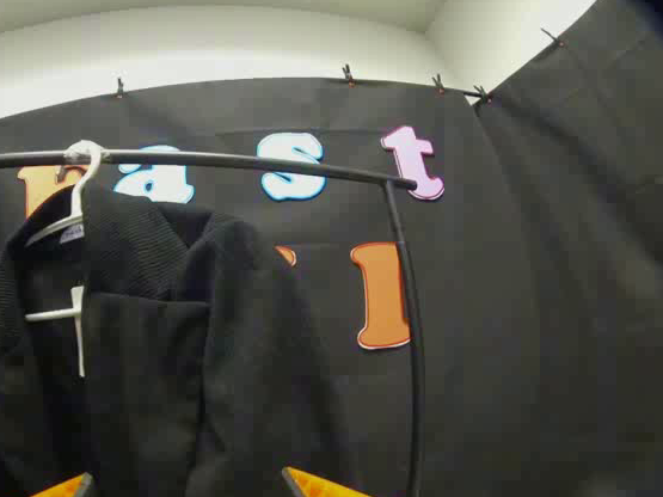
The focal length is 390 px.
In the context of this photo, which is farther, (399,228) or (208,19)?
(208,19)

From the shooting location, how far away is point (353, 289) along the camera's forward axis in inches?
42.33

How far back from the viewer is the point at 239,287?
0.25 meters

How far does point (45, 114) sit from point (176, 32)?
989 mm

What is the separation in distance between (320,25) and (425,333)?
1936 mm

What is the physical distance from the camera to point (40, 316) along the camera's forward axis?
0.29 metres

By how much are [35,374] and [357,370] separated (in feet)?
2.79

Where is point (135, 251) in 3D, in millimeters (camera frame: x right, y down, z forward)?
(-151, 0, 269)

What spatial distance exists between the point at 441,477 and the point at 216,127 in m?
1.44

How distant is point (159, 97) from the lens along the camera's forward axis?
1.21 meters

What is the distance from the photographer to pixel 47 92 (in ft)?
3.81

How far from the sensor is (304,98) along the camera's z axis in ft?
4.31

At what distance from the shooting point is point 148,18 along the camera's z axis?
163.9cm

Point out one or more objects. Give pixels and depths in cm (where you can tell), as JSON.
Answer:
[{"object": "black garment rail", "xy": [238, 163], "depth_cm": 45.4}, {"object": "dark jacket", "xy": [153, 398], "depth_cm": 23.2}, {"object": "white hanger", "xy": [72, 219]}]

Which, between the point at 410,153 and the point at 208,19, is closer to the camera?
the point at 410,153

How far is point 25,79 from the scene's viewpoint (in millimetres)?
1282

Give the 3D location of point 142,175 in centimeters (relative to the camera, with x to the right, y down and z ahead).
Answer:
(-57.4, -28.1, 108.7)

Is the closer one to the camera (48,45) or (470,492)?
(470,492)
